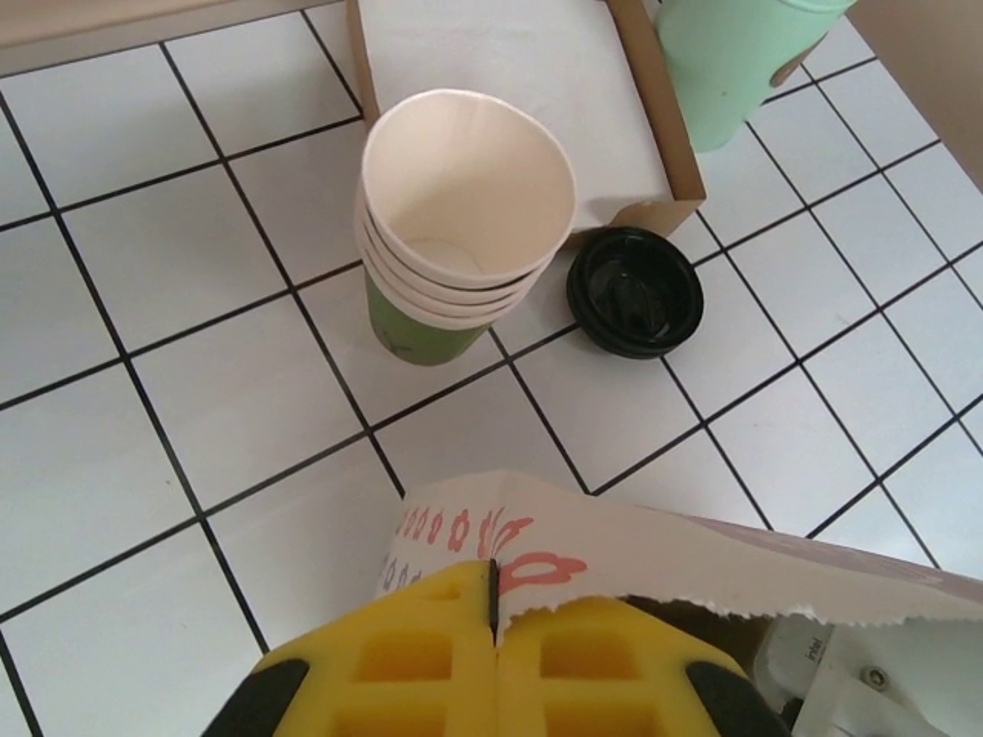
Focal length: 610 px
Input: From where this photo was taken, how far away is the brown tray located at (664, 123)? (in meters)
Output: 0.429 meters
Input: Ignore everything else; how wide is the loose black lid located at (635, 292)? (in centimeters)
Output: 9.0 centimeters
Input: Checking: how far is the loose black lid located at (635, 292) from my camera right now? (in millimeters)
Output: 410 millimeters
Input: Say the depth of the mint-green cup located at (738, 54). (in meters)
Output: 0.398 meters
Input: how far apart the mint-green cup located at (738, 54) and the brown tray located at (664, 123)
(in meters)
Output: 0.061 meters
